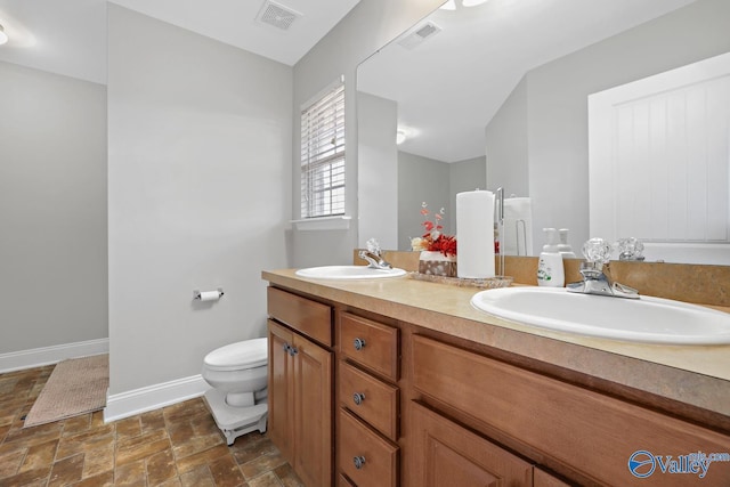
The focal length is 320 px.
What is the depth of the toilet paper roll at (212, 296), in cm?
222.6
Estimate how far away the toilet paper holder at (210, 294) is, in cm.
223.4
